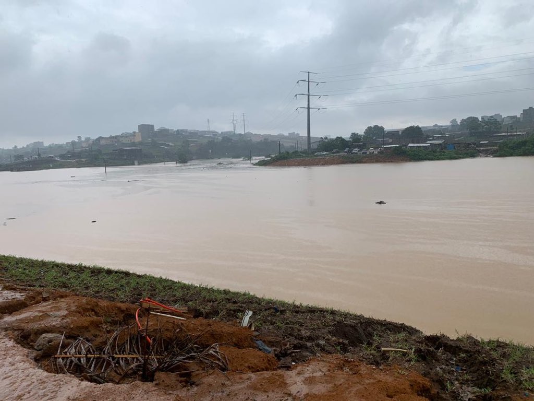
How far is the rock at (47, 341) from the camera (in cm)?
319.4
